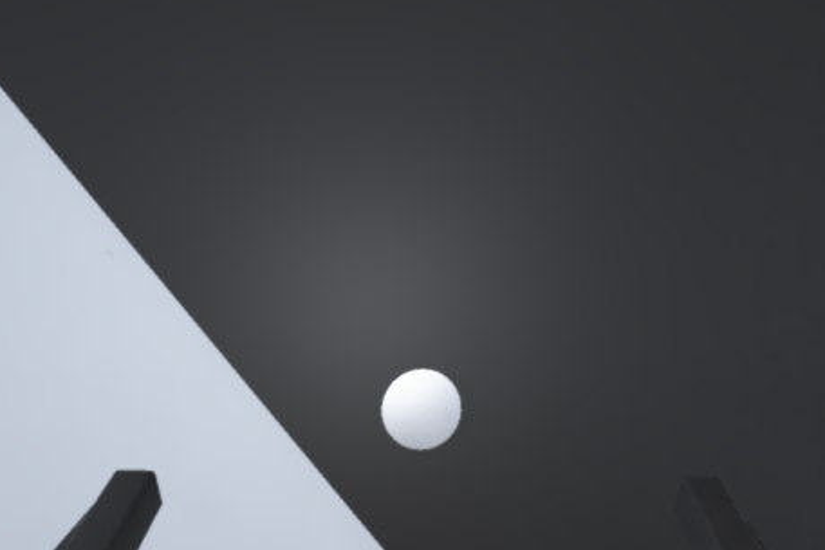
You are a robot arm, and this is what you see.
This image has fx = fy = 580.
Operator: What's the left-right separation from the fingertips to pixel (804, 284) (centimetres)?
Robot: 12.0 centimetres right.
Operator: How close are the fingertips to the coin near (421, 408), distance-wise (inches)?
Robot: 2.5 inches.
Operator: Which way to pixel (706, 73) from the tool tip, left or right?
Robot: Right.
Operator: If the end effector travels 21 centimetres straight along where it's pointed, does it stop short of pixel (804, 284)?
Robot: No.
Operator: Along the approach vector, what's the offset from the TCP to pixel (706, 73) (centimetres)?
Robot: 11.6 centimetres.
